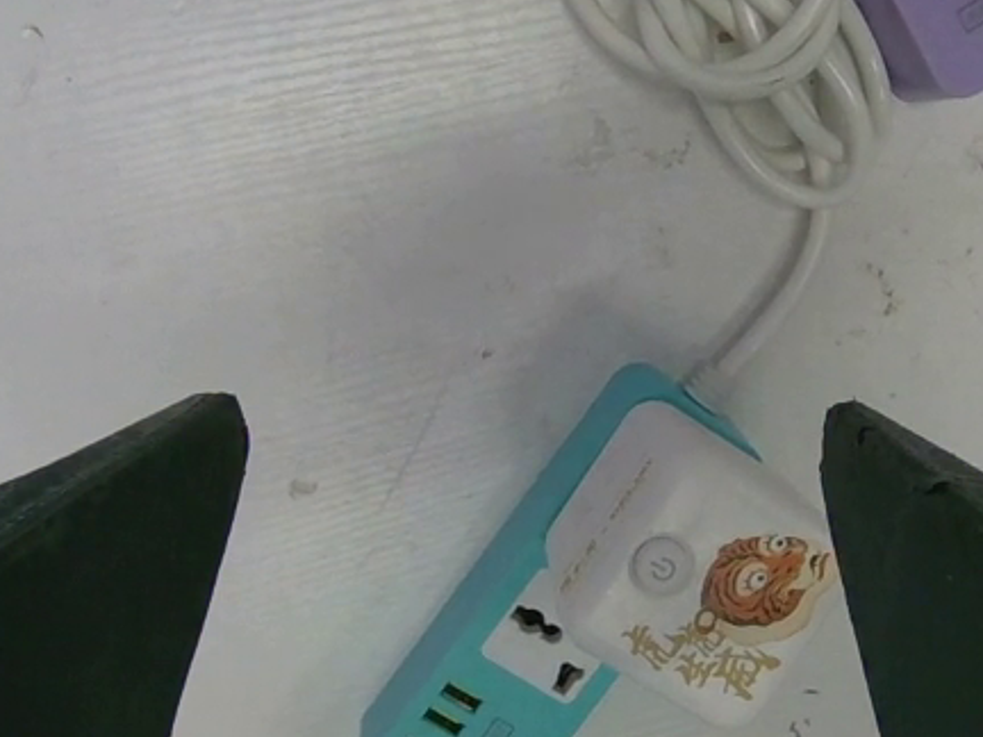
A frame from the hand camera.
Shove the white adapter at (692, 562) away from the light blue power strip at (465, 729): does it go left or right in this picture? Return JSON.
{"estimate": "right"}
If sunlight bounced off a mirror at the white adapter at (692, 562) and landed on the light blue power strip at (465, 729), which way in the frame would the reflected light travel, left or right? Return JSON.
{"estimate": "left"}
